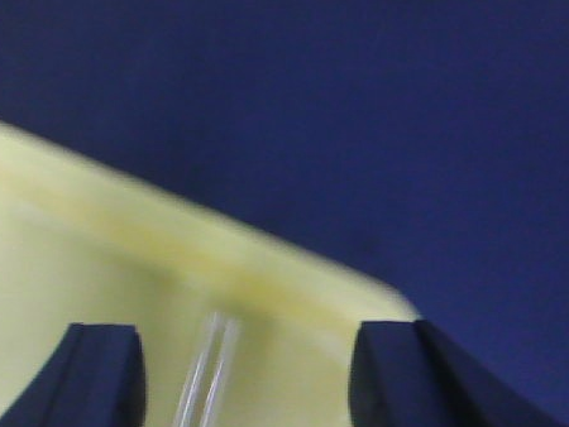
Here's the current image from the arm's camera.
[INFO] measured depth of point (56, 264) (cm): 27.8
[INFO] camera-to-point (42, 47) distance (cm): 30.7
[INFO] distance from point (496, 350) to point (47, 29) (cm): 26.3
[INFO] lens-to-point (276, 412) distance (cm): 27.0
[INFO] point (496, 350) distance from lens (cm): 28.5
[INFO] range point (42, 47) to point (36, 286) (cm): 12.1
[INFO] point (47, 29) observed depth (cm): 30.9
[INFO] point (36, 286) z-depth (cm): 27.6
